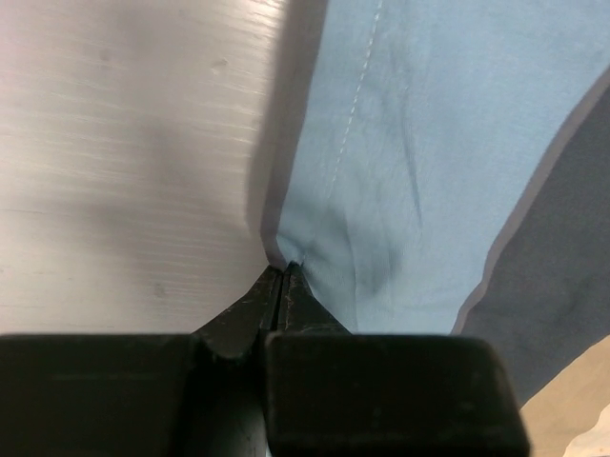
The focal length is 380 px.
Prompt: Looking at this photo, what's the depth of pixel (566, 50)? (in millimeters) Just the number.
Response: 128

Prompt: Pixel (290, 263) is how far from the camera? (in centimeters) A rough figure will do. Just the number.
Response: 14

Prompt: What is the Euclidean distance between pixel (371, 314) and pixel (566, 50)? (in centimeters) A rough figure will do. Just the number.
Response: 13

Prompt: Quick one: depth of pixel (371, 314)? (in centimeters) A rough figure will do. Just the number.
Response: 18

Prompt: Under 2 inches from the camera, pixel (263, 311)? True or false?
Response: False

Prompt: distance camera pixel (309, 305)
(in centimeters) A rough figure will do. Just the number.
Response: 10

